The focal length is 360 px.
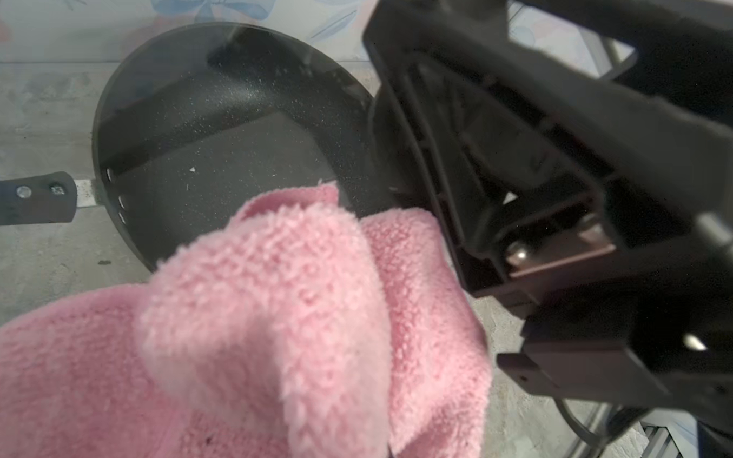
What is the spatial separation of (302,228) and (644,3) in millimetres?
92

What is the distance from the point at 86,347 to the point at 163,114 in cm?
31.7

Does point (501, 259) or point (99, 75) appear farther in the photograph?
point (99, 75)

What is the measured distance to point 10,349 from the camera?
0.084m

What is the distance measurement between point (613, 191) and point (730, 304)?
0.083 feet

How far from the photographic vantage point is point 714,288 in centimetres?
6.4

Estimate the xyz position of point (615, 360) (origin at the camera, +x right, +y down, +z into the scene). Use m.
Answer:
(0.050, 0.025, 0.073)

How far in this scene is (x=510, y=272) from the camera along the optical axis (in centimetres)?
9.9

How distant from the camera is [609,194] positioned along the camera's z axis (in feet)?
0.217

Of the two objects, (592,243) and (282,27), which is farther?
(282,27)

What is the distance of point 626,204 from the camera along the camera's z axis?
0.067 metres

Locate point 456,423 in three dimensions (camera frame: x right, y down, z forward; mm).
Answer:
(23, 47, 94)

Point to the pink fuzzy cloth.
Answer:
[235, 357]

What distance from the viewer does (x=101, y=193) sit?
267 millimetres

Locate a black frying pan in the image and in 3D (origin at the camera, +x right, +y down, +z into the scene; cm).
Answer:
(223, 131), at (-15.7, -9.9, 39.3)

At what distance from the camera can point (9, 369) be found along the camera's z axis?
0.267ft

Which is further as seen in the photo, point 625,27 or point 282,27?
point 282,27

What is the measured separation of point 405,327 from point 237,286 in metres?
0.042

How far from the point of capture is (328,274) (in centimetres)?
6.6
